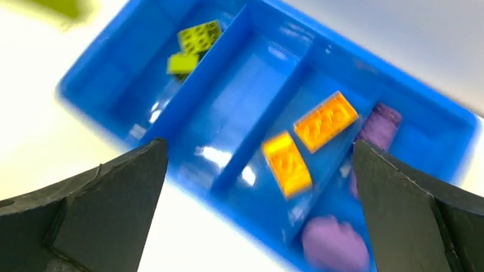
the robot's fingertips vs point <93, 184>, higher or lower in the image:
higher
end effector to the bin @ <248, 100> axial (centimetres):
16.5
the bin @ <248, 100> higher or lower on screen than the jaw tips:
higher
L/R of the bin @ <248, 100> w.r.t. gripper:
left
